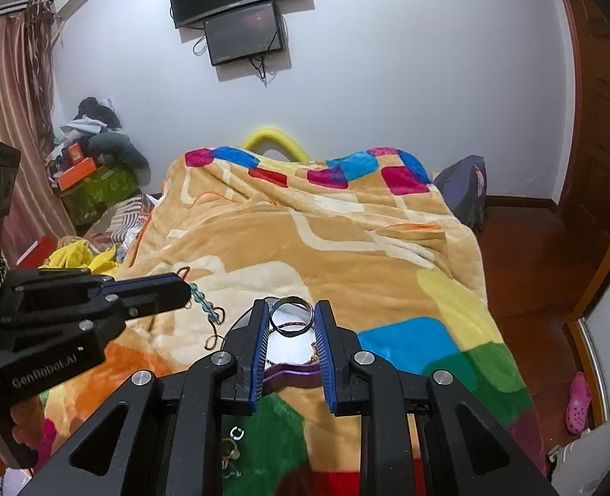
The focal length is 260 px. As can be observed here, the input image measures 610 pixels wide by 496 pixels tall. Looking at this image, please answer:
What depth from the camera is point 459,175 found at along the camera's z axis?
1.150m

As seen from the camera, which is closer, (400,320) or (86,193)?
(400,320)

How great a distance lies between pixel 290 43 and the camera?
102.2 cm

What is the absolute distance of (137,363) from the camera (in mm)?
216

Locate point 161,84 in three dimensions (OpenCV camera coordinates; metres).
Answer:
(-0.852, -0.997, 1.171)

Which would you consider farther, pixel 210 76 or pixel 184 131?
pixel 184 131

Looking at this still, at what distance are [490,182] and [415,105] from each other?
0.717 metres

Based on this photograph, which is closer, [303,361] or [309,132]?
[303,361]

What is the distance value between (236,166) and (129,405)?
0.674 metres

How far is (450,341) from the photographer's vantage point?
8.63 inches

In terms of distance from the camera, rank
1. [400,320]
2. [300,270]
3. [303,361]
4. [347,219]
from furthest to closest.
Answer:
[347,219]
[300,270]
[400,320]
[303,361]

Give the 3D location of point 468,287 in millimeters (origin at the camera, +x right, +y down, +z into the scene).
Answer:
(293, 71, 394)

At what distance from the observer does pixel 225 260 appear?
1.144 feet

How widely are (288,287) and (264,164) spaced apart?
0.550 meters

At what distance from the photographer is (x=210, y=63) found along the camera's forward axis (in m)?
1.102

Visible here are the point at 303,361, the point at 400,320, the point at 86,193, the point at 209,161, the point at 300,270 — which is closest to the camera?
the point at 303,361

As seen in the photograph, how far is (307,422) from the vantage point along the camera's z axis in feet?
0.551

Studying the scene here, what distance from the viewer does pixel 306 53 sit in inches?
41.40

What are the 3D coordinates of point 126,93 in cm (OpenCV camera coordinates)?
(-115.8, -102.5, 118.9)

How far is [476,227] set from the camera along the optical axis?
1.185 m

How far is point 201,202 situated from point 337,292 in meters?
0.432

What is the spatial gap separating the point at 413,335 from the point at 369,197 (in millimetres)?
448

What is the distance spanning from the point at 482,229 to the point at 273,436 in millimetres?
1472
